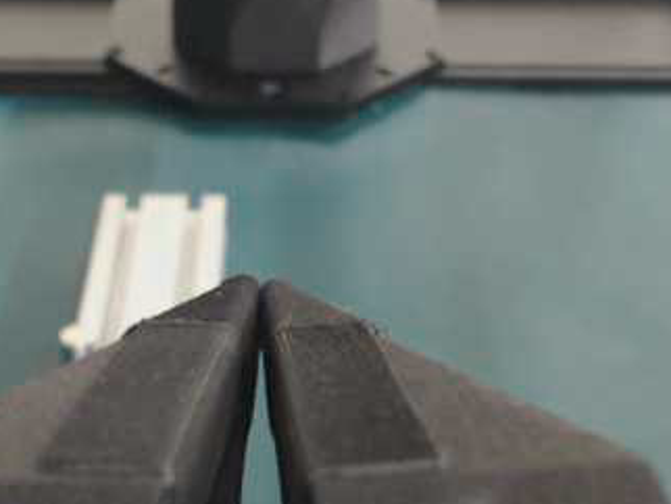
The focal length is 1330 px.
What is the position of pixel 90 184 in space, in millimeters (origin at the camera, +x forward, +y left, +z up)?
(736, 136, 38)

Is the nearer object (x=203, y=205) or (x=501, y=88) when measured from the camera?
(x=203, y=205)

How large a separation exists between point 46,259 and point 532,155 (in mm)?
291

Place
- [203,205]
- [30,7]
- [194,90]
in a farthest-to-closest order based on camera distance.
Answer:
[30,7] > [194,90] > [203,205]

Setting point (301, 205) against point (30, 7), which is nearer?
point (301, 205)

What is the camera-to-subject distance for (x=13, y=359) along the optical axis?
60.4cm

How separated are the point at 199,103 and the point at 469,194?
17.7 cm

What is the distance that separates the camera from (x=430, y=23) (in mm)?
907

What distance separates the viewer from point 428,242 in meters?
0.699

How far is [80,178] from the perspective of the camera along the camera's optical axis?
74.3 centimetres

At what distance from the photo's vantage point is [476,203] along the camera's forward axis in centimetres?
73.5

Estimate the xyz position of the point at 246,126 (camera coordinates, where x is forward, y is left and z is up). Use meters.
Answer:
(0.802, 0.054, 0.076)

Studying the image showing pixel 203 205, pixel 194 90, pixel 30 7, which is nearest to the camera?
pixel 203 205

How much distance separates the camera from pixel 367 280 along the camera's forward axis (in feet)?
2.193

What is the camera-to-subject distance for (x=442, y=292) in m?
0.662

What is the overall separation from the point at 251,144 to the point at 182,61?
0.093 meters

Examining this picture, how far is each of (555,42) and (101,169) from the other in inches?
13.73

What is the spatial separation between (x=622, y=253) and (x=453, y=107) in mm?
180

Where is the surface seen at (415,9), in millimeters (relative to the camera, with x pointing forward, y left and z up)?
(927, -56, 170)

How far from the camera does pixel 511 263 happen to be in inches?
26.94

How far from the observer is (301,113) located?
0.805 metres

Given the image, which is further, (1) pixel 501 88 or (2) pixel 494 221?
(1) pixel 501 88

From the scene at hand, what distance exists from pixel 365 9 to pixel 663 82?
0.200 meters
